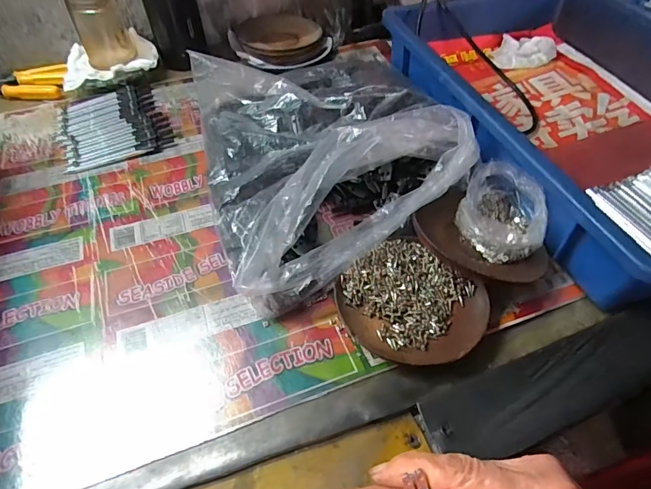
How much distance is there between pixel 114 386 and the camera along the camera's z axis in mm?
297

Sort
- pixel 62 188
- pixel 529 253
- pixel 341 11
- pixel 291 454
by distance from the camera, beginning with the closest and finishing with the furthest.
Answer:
pixel 291 454 → pixel 529 253 → pixel 62 188 → pixel 341 11

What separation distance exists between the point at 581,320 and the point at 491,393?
10.7 cm

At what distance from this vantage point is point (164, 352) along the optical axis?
314 millimetres

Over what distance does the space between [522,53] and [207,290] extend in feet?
1.672

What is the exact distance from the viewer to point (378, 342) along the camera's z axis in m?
0.301

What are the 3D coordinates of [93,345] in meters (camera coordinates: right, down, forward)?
(-0.176, 0.076, 0.317)

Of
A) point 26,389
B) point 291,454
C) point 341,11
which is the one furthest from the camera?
point 341,11

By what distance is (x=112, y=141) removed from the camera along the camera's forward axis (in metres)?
0.465

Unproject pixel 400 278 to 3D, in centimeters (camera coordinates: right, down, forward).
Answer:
(5.9, 2.7, 33.3)

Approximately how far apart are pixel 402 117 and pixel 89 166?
328 mm

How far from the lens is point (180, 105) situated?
1.688ft

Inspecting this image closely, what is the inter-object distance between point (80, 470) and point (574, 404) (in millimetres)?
323

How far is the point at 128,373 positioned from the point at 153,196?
18.4 centimetres

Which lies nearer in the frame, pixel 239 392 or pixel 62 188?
pixel 239 392

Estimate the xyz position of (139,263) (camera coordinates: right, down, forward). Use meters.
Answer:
(-0.164, 0.017, 0.366)

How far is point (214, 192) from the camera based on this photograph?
398mm

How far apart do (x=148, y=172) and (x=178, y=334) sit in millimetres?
200

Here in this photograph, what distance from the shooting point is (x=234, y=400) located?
28.9cm

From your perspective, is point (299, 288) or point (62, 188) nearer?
point (299, 288)

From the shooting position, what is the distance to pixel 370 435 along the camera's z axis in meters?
0.273

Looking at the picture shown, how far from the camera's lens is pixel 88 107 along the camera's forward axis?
50.4 centimetres

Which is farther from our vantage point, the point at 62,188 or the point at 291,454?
the point at 62,188
